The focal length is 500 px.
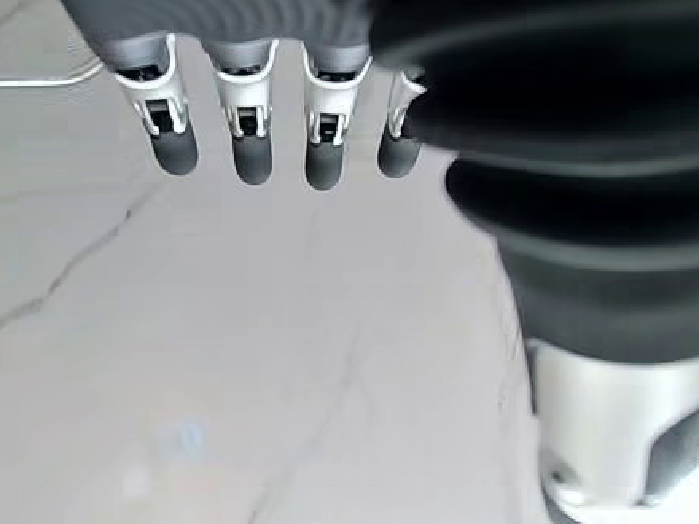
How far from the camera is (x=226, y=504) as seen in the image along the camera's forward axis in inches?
26.72

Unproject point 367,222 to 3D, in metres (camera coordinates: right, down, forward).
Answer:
(0.027, -0.064, 0.807)

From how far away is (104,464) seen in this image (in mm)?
640

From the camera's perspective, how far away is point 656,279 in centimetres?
6.4

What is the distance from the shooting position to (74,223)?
0.678 metres

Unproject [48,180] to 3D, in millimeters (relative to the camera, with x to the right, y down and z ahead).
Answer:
(-413, -111, 677)

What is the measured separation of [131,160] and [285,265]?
0.871 feet

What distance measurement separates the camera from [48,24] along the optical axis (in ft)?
2.323

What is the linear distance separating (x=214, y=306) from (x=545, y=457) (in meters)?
0.644

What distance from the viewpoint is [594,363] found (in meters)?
0.078

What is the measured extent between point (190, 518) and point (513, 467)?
50.7 cm

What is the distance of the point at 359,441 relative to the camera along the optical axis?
2.454 feet

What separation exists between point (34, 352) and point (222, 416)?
0.851ft

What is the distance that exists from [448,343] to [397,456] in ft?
0.649

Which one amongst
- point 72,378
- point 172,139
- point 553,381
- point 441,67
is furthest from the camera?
point 72,378

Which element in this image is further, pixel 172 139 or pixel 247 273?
pixel 247 273

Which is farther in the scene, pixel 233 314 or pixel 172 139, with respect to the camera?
pixel 233 314

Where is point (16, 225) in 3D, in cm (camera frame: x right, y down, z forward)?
(-44.5, -4.8, 65.7)

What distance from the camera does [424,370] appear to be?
79.9 cm

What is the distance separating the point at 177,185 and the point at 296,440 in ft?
1.357

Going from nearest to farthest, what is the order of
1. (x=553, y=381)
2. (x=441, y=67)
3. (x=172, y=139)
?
(x=441, y=67) → (x=553, y=381) → (x=172, y=139)

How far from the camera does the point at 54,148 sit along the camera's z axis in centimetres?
68.6

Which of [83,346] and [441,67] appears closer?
[441,67]
